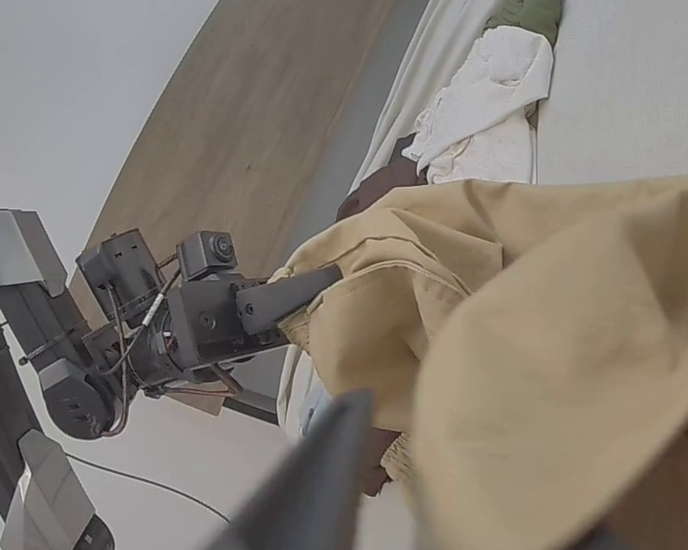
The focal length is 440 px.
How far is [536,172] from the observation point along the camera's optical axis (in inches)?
12.20

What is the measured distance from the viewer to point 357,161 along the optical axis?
0.972 meters

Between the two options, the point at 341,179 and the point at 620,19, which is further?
the point at 341,179

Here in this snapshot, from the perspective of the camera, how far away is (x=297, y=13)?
93.2 cm

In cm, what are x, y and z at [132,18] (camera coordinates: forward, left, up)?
(92.9, 55.8, 60.5)

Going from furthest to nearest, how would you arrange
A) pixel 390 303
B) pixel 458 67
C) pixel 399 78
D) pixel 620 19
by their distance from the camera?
pixel 399 78, pixel 458 67, pixel 620 19, pixel 390 303

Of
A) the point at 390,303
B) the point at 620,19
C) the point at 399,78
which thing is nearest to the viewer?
the point at 390,303

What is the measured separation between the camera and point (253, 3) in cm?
91.8

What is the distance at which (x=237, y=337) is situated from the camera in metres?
0.282

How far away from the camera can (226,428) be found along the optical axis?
959 millimetres

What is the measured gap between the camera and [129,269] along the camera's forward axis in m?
0.332

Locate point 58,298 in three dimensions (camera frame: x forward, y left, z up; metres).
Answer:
(0.334, 0.230, -0.029)

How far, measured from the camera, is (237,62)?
919 mm

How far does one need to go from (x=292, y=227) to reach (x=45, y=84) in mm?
703

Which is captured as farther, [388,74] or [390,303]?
[388,74]

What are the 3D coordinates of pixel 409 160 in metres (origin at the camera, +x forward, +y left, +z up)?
(0.528, -0.080, 0.142)

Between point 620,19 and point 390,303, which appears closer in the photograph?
point 390,303

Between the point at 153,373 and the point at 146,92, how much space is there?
864 millimetres

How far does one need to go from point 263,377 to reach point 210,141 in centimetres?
52.0

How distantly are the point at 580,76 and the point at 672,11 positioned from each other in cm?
9.2

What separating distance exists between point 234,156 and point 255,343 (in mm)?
726

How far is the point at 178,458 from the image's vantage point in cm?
94.2

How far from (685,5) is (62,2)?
1.291m
